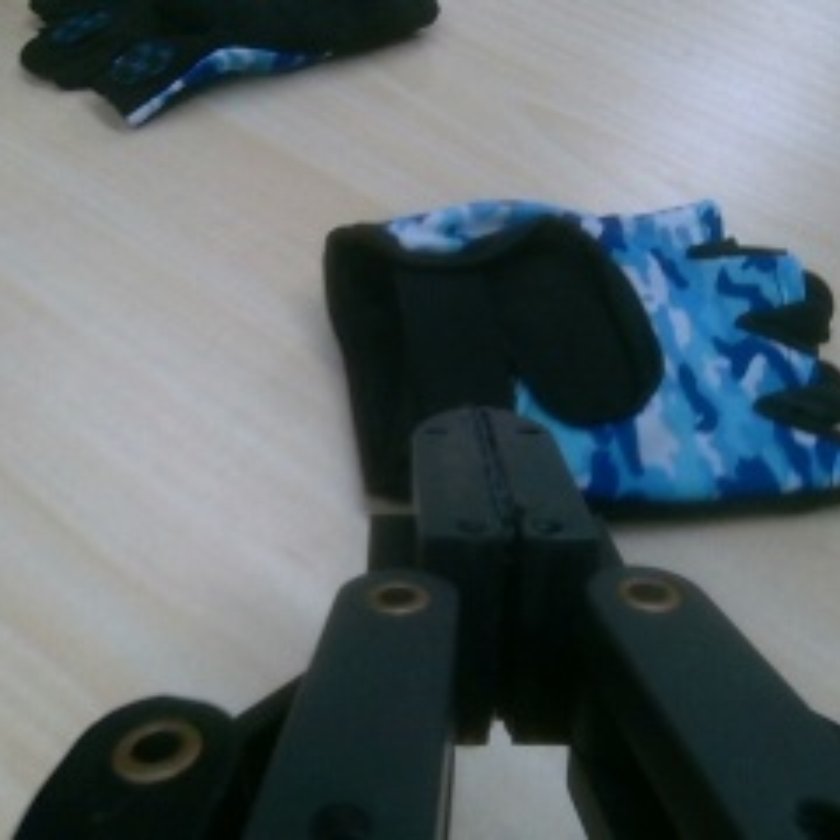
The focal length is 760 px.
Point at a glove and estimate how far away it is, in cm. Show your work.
Pixel: (631, 327)
Edges: (344, 357), (817, 357)
Apparent size = 817 - 344 = 473 px
Actual size ~ 11.2 cm
Distance = focal length * actual size / apparent size = 760 * 11.2 / 473 = 18.0 cm
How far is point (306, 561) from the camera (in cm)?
15.6
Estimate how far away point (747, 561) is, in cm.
16.4
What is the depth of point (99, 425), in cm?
17.0
